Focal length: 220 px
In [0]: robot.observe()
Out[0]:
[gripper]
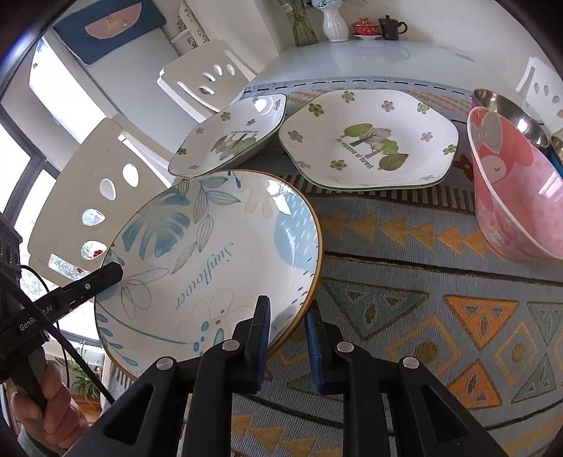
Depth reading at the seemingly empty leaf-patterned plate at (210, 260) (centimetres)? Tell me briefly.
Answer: 17.6 cm from the camera.
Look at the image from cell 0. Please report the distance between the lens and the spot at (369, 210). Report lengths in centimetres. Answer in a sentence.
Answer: The spot at (369, 210) sits about 17.7 cm away.
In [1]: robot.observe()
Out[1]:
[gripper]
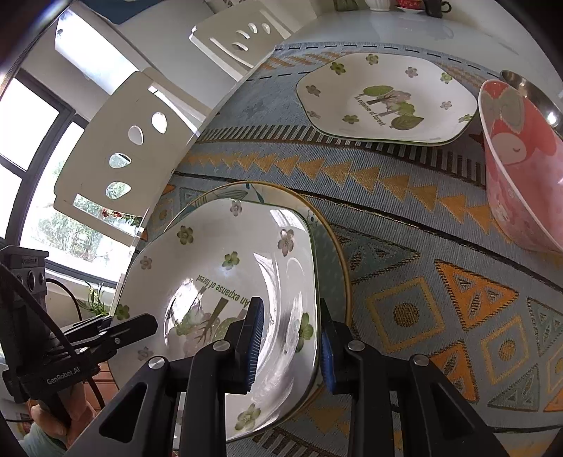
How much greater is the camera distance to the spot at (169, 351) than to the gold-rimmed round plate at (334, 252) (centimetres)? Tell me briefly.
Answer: 3.6 cm.
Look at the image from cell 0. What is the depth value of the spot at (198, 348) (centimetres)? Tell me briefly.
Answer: Somewhere near 13.6 cm.
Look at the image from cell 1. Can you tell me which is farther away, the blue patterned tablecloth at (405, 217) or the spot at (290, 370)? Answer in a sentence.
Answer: That's the blue patterned tablecloth at (405, 217).
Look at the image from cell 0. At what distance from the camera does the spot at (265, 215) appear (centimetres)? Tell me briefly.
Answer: About 17.8 cm.
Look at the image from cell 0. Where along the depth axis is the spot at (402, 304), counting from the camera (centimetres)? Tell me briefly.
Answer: 13.8 cm.
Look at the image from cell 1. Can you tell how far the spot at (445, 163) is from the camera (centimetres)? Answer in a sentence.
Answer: Its depth is about 14.1 cm.
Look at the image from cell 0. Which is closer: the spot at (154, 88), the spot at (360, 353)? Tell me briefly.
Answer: Going with the spot at (360, 353).
